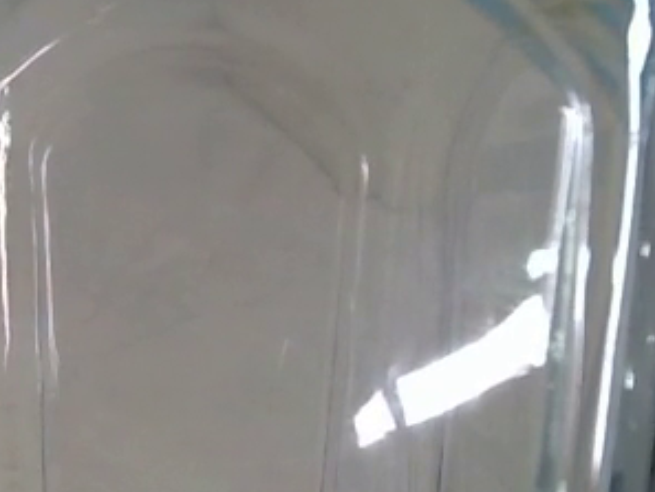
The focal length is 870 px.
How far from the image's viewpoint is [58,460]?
33.0cm

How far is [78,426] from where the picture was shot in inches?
13.46

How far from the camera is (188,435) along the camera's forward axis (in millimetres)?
367

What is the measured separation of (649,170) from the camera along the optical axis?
26.83 inches
